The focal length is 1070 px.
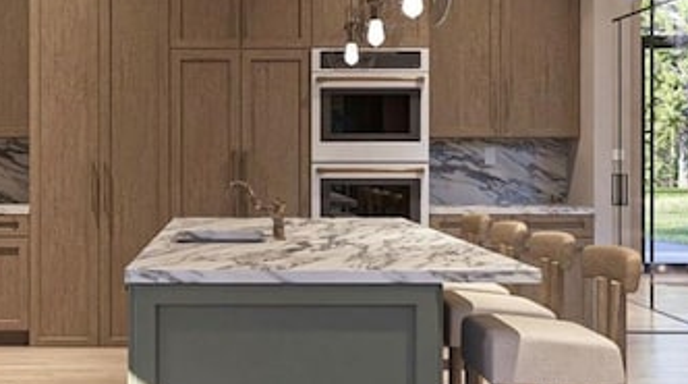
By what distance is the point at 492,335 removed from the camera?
124 inches

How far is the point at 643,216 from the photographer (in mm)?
7069

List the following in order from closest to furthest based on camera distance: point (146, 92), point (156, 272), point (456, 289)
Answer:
point (156, 272), point (456, 289), point (146, 92)

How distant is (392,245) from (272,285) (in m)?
0.71

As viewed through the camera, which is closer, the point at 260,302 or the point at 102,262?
the point at 260,302

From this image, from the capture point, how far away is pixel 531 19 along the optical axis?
7241 mm

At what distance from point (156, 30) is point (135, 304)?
12.9 feet

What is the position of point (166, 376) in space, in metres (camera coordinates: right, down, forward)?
(-0.50, 0.52, 3.04)

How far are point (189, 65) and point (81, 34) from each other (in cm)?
71

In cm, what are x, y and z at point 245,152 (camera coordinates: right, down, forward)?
(-62, -25, 673)

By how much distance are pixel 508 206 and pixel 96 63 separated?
2826 millimetres

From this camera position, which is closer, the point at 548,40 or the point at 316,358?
the point at 316,358

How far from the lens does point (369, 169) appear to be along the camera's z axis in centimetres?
671

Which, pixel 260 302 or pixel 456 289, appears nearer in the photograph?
pixel 260 302

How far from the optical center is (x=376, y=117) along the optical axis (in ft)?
22.0

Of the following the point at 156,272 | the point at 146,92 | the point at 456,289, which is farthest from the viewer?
the point at 146,92

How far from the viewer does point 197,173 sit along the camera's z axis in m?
6.71

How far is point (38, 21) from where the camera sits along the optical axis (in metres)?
6.54

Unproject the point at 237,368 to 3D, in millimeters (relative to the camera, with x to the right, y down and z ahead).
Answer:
(-304, 501, 3060)

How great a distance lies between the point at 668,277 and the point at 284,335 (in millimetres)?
4628

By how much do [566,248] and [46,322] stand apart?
396 centimetres

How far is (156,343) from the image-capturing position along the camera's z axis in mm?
3019

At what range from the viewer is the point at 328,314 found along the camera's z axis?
309 centimetres
